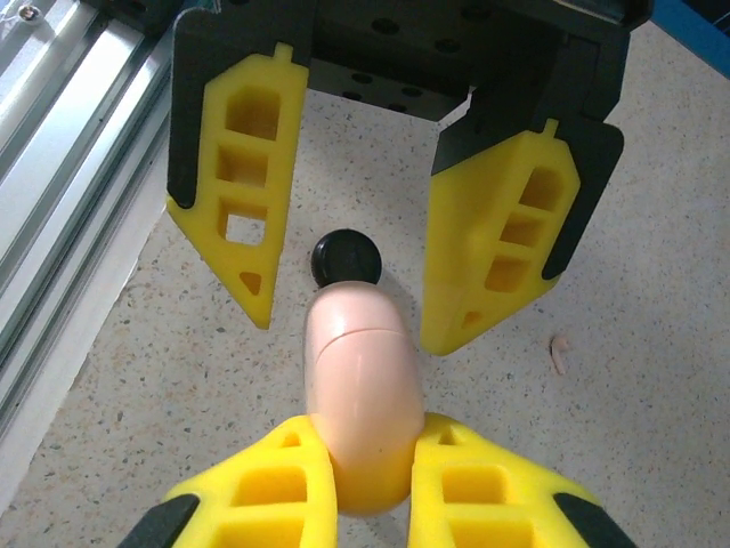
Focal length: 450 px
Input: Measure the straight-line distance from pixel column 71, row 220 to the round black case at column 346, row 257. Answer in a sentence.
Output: Pixel column 71, row 220 and the round black case at column 346, row 257 sit about 0.168m from each other.
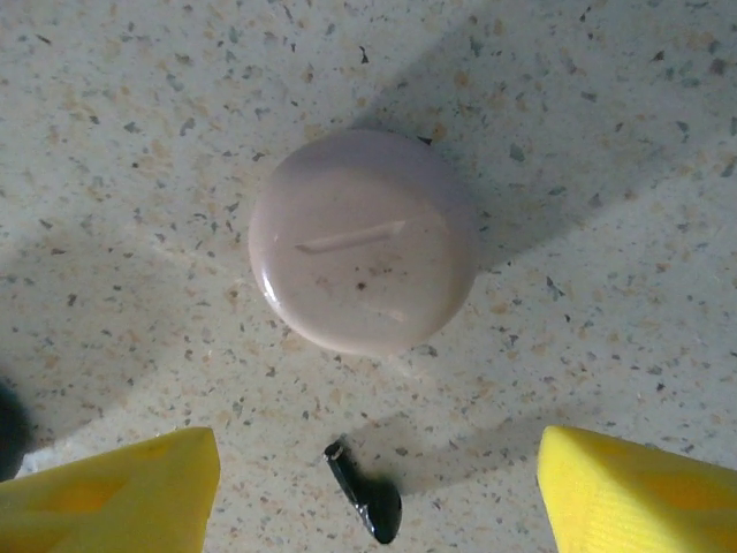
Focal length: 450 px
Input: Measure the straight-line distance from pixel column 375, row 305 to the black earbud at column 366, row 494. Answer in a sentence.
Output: Pixel column 375, row 305 and the black earbud at column 366, row 494 sit about 0.075m from each other.
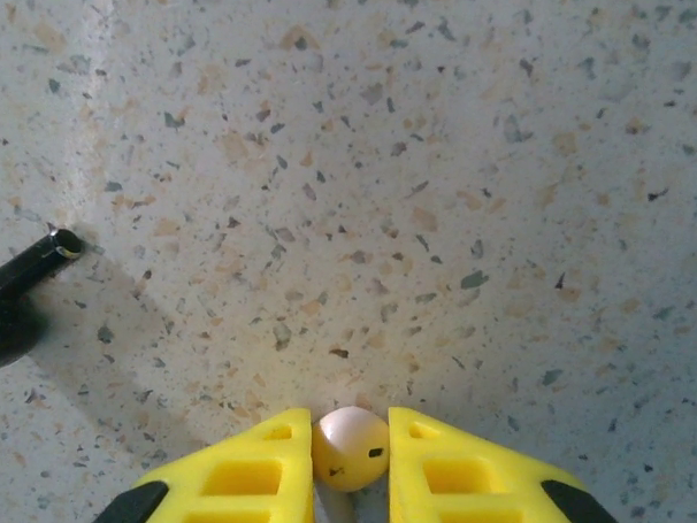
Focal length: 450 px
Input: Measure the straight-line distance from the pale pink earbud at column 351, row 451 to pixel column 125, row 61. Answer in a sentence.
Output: The pale pink earbud at column 351, row 451 and pixel column 125, row 61 sit about 0.079m from each other.
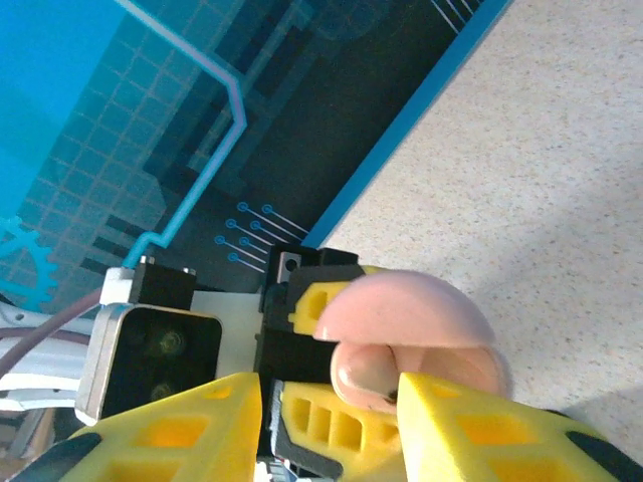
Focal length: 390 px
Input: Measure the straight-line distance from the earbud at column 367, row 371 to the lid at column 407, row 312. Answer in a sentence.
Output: The earbud at column 367, row 371 and the lid at column 407, row 312 sit about 0.019m from each other.
